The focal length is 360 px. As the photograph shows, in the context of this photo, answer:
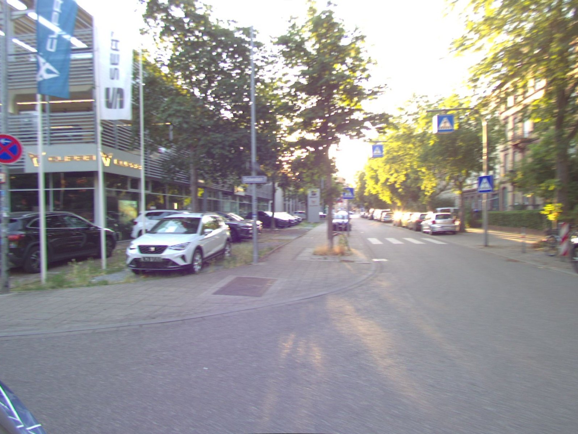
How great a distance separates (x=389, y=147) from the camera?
34073mm

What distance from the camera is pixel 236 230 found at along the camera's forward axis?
17.8m

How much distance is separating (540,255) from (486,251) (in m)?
2.11

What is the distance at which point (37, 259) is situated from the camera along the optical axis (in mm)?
9674

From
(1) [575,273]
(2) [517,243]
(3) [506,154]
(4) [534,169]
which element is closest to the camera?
(1) [575,273]

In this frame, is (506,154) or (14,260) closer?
(14,260)

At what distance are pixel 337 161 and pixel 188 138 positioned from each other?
18.1 ft

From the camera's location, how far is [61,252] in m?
10.6

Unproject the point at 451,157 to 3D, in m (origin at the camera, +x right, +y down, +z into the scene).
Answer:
(10.90, -3.84, 24.09)

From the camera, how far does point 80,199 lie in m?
32.9

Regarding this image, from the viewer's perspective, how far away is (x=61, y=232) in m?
10.6

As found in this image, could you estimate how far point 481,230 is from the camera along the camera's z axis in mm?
27149

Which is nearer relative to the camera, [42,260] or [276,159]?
[42,260]

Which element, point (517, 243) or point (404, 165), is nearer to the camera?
point (517, 243)

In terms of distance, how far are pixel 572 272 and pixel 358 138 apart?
7.99m

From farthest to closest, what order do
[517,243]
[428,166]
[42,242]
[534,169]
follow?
[428,166], [534,169], [517,243], [42,242]

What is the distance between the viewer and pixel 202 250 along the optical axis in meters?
9.45

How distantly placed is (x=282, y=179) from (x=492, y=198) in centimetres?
3215

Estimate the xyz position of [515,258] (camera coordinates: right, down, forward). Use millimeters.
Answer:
(7712, 1378, 12228)

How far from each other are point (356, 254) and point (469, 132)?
14.6 m

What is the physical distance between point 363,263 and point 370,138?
4.94 meters

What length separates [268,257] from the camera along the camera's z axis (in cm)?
1266

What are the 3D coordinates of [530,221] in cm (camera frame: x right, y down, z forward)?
(1436, 24, 2140)
